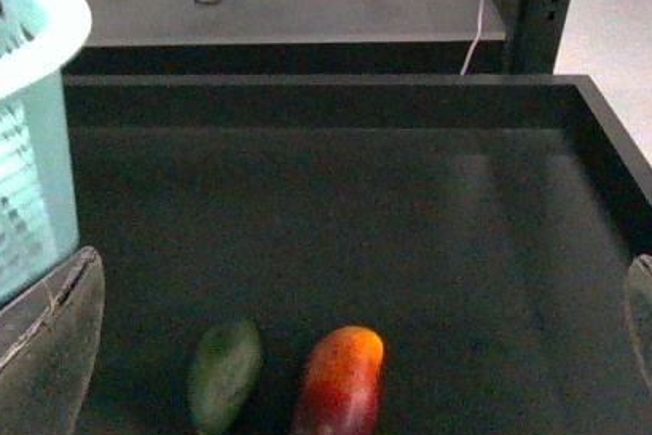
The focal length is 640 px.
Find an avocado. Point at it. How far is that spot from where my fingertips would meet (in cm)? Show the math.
Where the fingertips would meet: at (360, 275), depth ~ 10.0 cm
Avocado: at (223, 376), depth ~ 49.2 cm
Forward = object depth - fingertip depth = 49.2 - 10.0 = 39.2 cm
Right of the fingertips ~ -7.6 cm
Down from the fingertips ~ 16.7 cm
Total distance = sqrt(forward**2 + right**2 + down**2) = sqrt(39.2**2 + (-7.6)**2 + 16.7**2) = 43.3 cm
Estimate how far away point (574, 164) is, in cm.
77.8
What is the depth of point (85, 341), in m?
0.091
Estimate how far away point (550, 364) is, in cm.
54.2
